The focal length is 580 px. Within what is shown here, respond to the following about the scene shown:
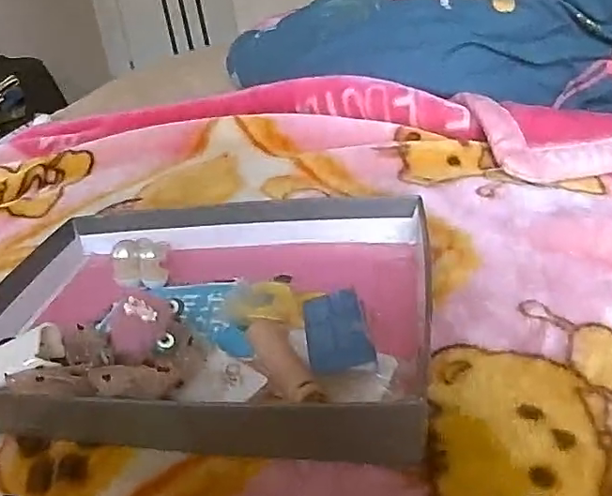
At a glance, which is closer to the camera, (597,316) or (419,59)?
(597,316)

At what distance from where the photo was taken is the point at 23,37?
2564mm

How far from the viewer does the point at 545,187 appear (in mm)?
480

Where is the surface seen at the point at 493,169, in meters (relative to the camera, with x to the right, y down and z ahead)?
(0.181, -0.081, 0.540)

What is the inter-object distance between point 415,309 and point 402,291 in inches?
0.99

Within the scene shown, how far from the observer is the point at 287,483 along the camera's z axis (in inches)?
9.89

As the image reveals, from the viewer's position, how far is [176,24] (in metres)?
3.33

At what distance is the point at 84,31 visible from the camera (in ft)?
10.38

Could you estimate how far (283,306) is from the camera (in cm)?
35.6

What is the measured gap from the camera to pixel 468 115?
594 mm

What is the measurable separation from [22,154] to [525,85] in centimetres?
68.7

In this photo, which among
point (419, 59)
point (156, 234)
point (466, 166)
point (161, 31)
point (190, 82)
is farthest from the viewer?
point (161, 31)

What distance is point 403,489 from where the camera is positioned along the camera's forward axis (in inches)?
9.45

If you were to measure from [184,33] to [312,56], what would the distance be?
9.614ft

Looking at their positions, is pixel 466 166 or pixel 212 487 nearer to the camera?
pixel 212 487

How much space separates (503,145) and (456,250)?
0.18 meters

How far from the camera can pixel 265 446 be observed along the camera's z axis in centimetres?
26.3

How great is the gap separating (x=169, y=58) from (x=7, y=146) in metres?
0.97

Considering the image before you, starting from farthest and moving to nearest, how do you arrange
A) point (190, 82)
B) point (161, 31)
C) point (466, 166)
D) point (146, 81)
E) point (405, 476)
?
point (161, 31), point (146, 81), point (190, 82), point (466, 166), point (405, 476)

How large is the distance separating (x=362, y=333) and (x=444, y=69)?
1.509 feet

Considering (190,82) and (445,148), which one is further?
(190,82)

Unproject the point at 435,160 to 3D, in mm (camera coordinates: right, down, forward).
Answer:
(127, -88, 557)

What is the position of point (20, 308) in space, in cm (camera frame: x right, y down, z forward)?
(-22.2, 4.1, 40.8)
